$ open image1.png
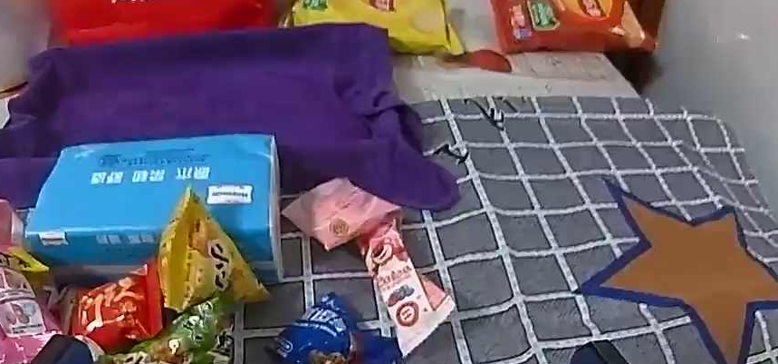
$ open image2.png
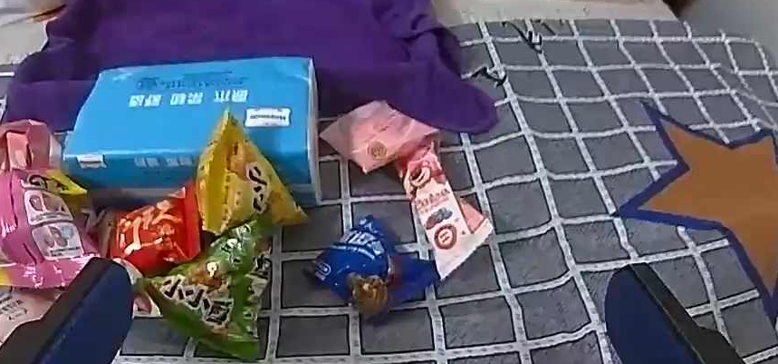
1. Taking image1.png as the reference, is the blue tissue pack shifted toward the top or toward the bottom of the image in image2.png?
toward the top
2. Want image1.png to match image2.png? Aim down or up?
down
